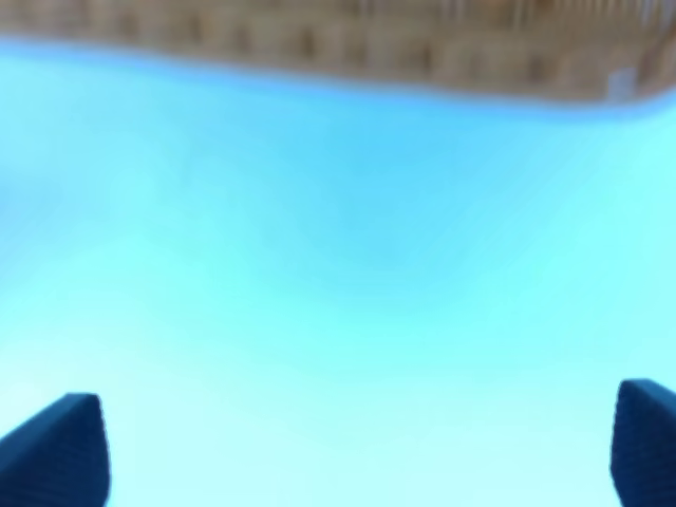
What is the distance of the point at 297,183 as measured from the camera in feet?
0.71

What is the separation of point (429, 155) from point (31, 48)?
0.14 meters

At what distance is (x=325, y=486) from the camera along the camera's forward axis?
0.746 ft

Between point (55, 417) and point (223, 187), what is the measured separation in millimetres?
122

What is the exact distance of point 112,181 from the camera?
0.705 ft

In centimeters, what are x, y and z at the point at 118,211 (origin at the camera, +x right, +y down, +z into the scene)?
(-7.3, -1.6, 21.6)

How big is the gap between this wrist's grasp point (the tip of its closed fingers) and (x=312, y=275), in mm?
104

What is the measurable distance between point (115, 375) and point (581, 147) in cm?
17.8

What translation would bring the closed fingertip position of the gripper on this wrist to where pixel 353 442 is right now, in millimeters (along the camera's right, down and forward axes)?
(1, 34, 106)

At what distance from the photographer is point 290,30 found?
0.688 ft

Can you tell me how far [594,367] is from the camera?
226mm

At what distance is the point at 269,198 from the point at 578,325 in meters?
0.12

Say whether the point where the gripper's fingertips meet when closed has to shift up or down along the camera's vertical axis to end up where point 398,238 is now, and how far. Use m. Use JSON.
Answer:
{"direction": "up", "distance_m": 0.038}

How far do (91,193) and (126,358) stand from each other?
2.25 inches

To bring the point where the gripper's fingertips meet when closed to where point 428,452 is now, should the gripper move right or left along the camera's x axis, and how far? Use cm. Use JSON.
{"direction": "right", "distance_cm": 2.8}

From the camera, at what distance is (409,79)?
0.21 meters

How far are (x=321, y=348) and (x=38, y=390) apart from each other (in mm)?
98

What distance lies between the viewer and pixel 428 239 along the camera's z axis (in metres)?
0.22

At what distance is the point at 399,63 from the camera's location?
212 mm

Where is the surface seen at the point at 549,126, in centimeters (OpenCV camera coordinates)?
(7.2, -4.5, 21.8)

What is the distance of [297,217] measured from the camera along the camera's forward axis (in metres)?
0.22

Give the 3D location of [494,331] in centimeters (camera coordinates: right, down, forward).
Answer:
(5.5, 2.6, 22.4)
